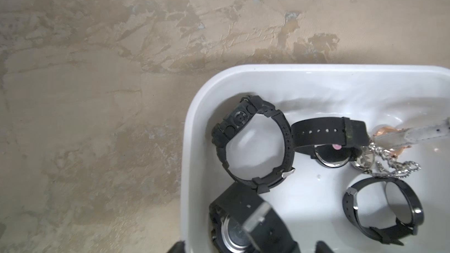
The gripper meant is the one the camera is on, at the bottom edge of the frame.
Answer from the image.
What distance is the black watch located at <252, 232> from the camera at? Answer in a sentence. The black watch located at <252, 232> appears at a camera distance of 4.4 inches.
